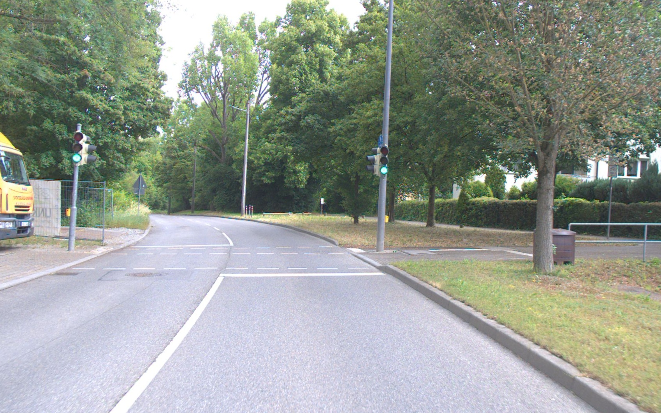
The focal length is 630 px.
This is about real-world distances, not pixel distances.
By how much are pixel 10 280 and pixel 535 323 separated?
9.59 m

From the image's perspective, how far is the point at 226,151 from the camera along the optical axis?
2852 inches

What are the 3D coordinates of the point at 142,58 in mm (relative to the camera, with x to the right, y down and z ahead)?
(-6519, -4902, 21944)

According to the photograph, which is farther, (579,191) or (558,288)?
(579,191)

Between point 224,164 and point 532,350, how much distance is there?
68035 millimetres

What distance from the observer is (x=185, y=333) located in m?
7.47

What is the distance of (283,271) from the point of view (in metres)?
14.1

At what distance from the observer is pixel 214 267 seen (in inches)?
582

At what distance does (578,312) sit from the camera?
7728 millimetres

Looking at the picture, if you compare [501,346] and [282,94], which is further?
[282,94]

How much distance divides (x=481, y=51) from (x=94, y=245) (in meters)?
14.7

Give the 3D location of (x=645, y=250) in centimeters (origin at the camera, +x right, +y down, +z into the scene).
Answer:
(963, 129, 1894)

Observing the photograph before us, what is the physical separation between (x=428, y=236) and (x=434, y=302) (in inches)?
542

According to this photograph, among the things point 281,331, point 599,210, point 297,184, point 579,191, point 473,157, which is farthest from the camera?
point 297,184

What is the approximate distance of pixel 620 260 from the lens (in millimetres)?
15570

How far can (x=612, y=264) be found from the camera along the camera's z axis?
1510 cm

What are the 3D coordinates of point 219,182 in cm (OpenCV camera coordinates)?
(-1260, -257, 7201)

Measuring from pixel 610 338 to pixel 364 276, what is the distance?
6.94m

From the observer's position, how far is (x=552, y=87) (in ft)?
31.8

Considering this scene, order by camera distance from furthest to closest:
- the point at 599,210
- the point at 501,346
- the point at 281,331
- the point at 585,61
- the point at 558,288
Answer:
1. the point at 599,210
2. the point at 585,61
3. the point at 558,288
4. the point at 281,331
5. the point at 501,346

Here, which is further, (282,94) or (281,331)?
(282,94)

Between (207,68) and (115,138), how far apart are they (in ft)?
129

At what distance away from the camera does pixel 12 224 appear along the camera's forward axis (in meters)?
16.4
